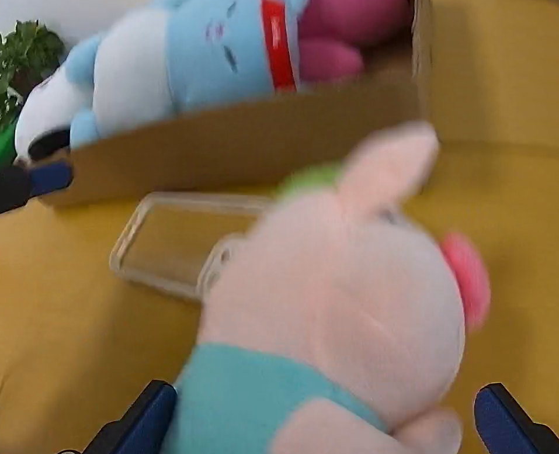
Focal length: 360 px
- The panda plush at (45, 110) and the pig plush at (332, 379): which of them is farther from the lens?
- The panda plush
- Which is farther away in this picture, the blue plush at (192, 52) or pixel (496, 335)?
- The blue plush at (192, 52)
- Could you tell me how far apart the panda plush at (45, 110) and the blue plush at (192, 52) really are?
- 156 millimeters
